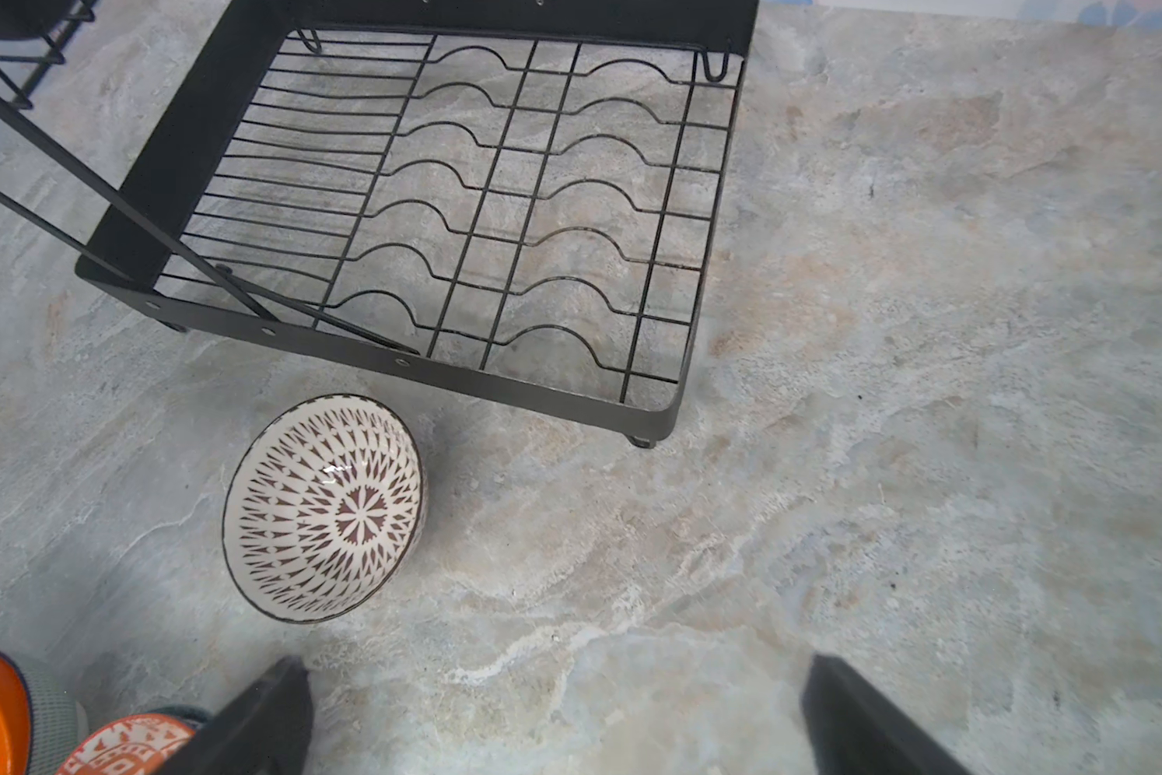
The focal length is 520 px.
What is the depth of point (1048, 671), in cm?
25.1
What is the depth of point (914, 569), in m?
0.274
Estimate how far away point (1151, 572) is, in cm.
25.7
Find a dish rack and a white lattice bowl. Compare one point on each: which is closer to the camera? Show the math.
Dish rack: pixel (420, 190), depth ~ 40.2 cm
White lattice bowl: pixel (327, 501), depth ~ 32.4 cm
Compare the depths: 32.4 < 40.2
Answer: white lattice bowl
